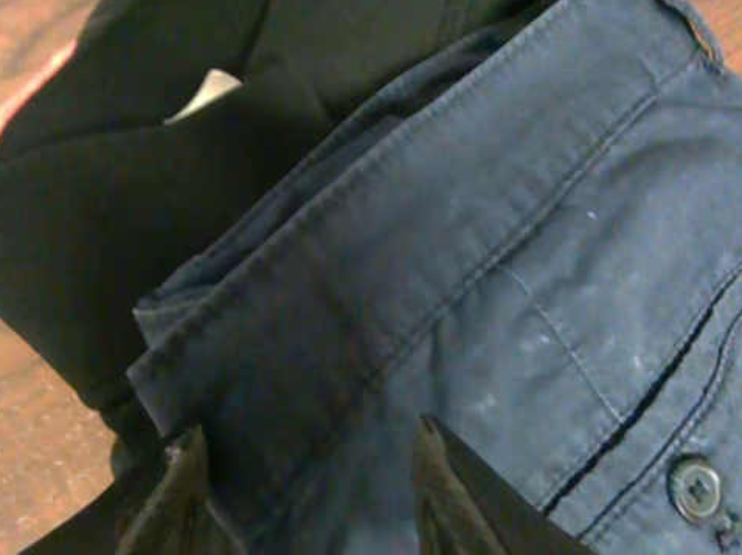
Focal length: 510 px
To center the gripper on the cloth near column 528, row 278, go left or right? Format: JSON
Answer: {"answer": "right"}
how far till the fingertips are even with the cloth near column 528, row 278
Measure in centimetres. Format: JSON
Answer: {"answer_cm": 5}
